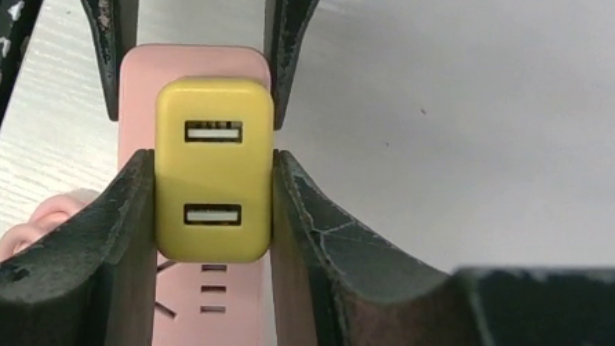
- Would the pink socket strip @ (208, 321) have a bigger row number than the yellow plug in an image array where row 0 is the top?
- yes
- To put the yellow plug dead centre, is aiming the camera a bit more to the right the correct fix?
- no
- Would it be wrong to say the pink socket strip is in the left half of the picture?
- no
